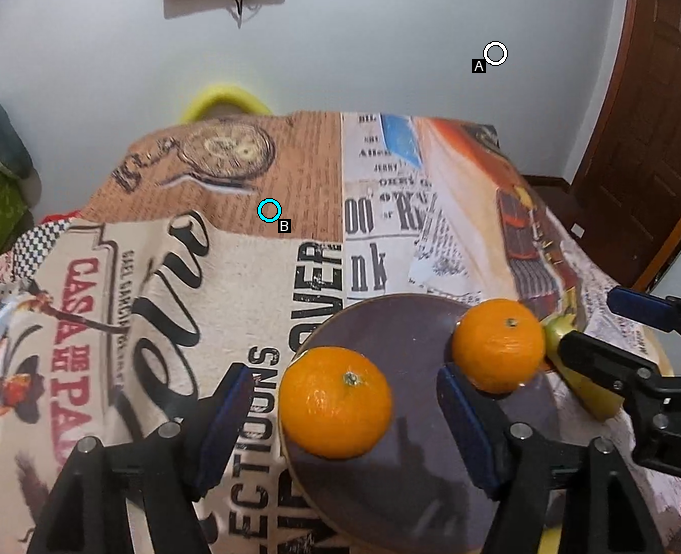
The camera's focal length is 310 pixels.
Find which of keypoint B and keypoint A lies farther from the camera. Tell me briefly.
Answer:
Keypoint A is the more distant one.
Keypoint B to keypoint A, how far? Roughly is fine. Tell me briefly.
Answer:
Around 1.40m.
